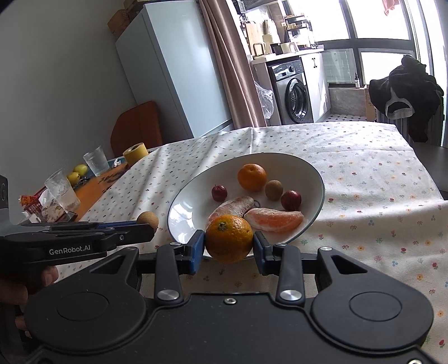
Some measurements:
Prompt: If crop_x is updated from the large orange at x=229, y=235's center x to the yellow tape roll's center x, does the crop move toward the left or right?
Response: left

Prompt: Suppose the image is mirrored across its vertical midline. Is the yellow tape roll then left or right of centre?
Response: right

Prompt: If a lamp at the camera lit two equally pale objects, which would get more light, the small orange at x=252, y=178 or the large orange at x=229, y=235?
Response: the large orange

Prompt: Of the statements the yellow tape roll is nearer or the small orange at x=252, y=178 is nearer, regarding closeness to the lens, which one holds?
Response: the small orange is nearer

